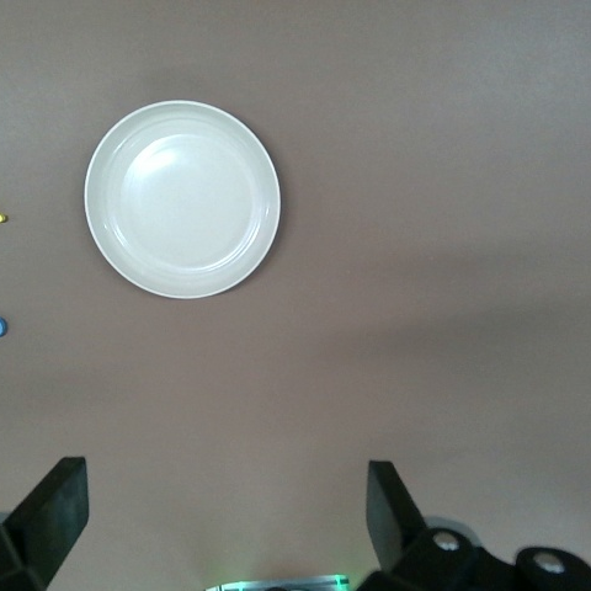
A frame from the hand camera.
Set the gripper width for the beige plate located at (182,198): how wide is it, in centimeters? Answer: 20.0
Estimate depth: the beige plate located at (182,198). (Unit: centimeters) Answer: 50.2
